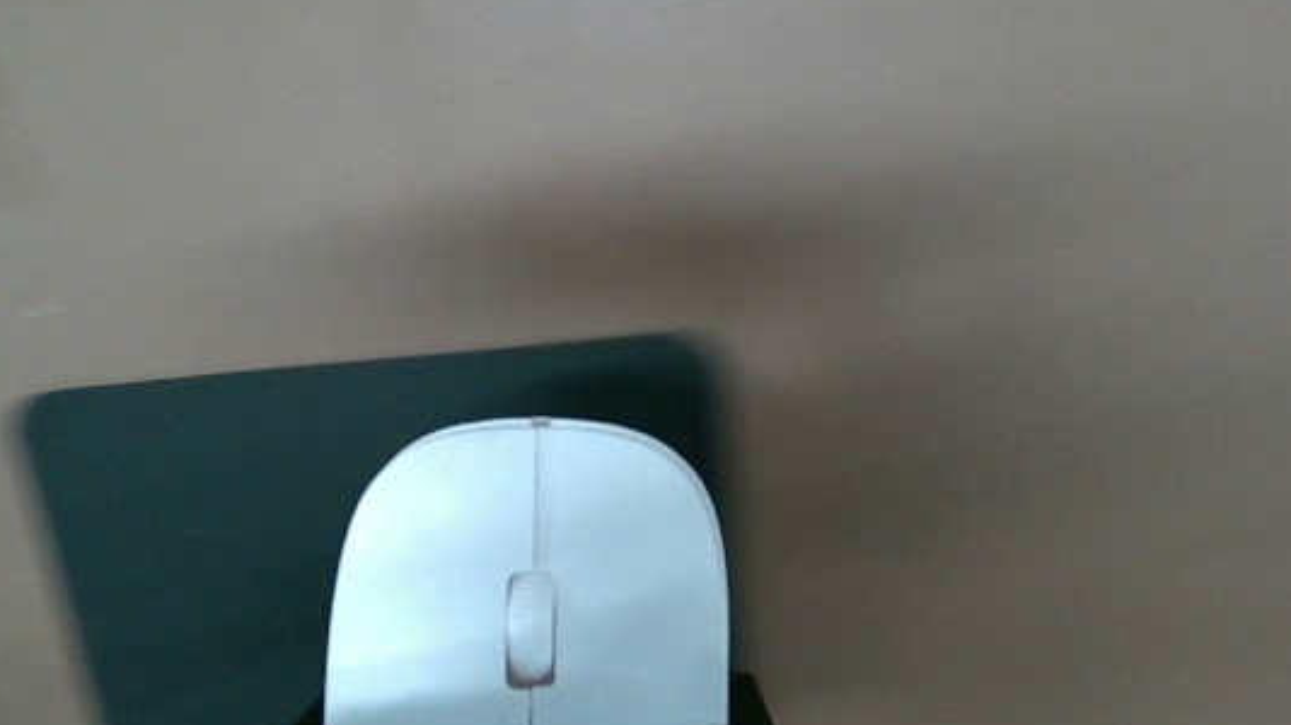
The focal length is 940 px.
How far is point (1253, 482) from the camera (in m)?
0.21
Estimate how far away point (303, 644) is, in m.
0.23
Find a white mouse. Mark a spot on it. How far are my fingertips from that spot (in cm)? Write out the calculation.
Where the fingertips would meet: pixel (538, 719), depth ≈ 16.4 cm
White mouse: pixel (528, 639), depth ≈ 13.9 cm
Forward = object depth - fingertip depth = 13.9 - 16.4 = -2.5 cm
Right of the fingertips ≈ 0.0 cm
Down from the fingertips ≈ -2.2 cm
Distance = √(forward² + right² + down²) = √((-2.5)² + 0.0² + (-2.2)²) = 3.3 cm
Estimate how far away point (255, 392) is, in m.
0.21
